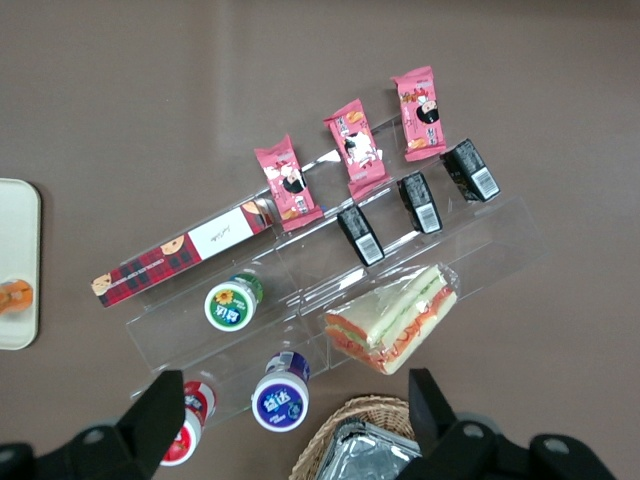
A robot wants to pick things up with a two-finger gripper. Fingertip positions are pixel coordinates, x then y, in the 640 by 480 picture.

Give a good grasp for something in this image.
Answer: [[398, 212], [435, 196]]

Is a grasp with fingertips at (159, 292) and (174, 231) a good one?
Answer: Yes

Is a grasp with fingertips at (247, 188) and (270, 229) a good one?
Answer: No

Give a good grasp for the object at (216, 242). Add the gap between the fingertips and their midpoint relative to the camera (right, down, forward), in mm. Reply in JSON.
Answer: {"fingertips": [[176, 231], [197, 273]], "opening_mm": 62, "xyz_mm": [-184, 16, 514]}

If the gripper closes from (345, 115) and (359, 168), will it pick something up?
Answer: No

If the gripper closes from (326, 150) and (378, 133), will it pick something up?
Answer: Yes

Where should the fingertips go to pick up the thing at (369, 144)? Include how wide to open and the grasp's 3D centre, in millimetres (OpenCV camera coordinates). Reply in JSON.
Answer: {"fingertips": [[333, 161], [378, 143]], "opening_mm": 69, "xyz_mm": [45, -125, 548]}

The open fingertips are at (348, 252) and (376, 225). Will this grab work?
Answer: Yes

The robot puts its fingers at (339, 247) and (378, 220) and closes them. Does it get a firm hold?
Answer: Yes

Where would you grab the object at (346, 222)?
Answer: [[341, 245], [377, 224]]

